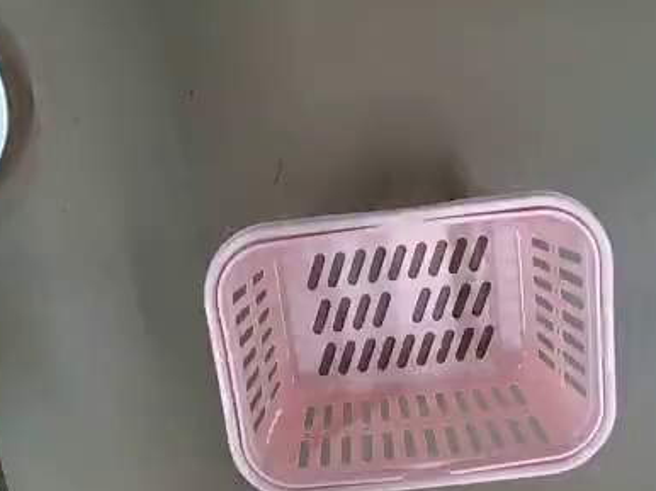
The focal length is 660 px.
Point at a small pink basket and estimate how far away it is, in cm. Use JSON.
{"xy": [413, 349], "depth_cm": 61.2}
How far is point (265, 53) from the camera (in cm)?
55.2
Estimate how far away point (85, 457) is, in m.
0.638
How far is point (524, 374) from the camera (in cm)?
59.6
